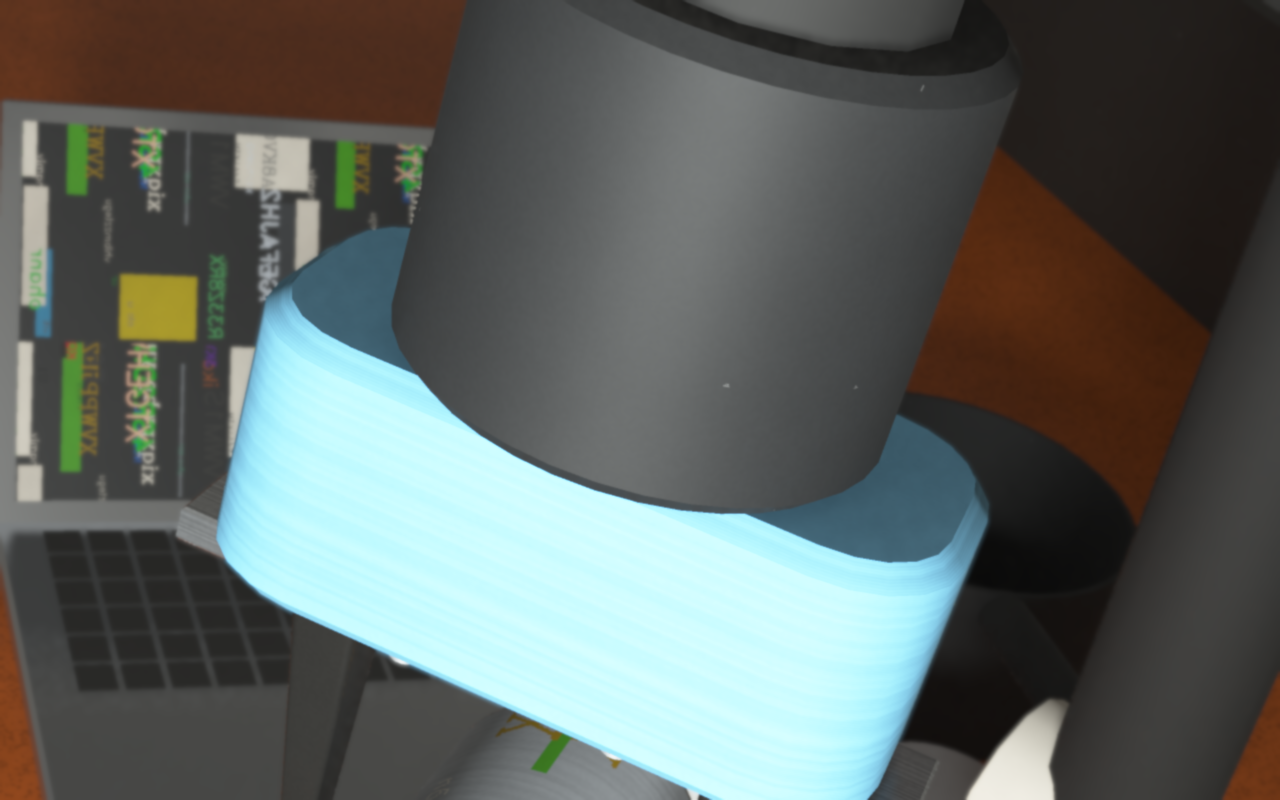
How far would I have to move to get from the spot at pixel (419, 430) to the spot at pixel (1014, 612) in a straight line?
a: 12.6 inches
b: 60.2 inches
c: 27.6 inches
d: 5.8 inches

c: 27.6 inches

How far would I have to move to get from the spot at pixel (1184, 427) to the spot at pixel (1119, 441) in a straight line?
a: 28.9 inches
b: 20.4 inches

a: 28.9 inches

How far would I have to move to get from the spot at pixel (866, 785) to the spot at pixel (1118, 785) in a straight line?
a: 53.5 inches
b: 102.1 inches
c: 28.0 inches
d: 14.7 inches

d: 14.7 inches

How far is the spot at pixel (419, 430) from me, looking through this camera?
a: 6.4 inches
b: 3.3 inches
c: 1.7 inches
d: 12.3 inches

d: 12.3 inches

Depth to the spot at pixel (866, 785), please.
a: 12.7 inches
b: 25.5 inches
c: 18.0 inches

a: 12.7 inches

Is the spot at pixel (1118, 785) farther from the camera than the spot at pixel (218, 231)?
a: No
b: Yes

a: No

